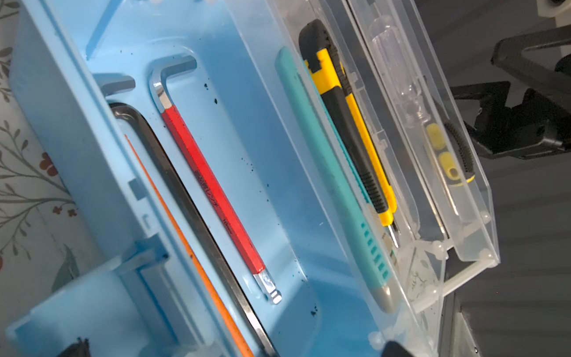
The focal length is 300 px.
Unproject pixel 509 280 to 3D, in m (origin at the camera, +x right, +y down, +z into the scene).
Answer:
(0.382, 0.169, 0.592)

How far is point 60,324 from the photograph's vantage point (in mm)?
79

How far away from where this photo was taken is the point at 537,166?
20.43 inches

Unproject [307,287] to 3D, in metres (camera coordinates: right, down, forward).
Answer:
(0.017, 0.088, 0.261)

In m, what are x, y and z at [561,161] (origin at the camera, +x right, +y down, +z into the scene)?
(0.385, -0.022, 0.505)

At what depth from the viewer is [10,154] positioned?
0.393 feet

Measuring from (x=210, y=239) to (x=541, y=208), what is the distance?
0.555 meters

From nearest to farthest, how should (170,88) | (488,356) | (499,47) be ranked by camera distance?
(170,88) → (499,47) → (488,356)

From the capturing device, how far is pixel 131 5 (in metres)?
0.148

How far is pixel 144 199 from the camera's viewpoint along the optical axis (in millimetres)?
91

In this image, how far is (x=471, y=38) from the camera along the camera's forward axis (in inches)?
20.07

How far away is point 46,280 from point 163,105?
118 millimetres

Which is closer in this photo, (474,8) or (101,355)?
(101,355)

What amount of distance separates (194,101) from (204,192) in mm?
67

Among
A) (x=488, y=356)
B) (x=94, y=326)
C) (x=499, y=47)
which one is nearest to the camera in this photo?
(x=94, y=326)

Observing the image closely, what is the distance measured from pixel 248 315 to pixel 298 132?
0.385ft

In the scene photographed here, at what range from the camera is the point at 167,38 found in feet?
0.663

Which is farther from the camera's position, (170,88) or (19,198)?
(170,88)

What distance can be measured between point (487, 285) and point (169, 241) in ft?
2.212

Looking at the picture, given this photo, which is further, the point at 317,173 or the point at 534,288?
the point at 534,288

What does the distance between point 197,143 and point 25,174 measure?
108mm

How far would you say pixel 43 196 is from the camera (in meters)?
0.126

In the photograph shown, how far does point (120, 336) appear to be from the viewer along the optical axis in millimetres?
91
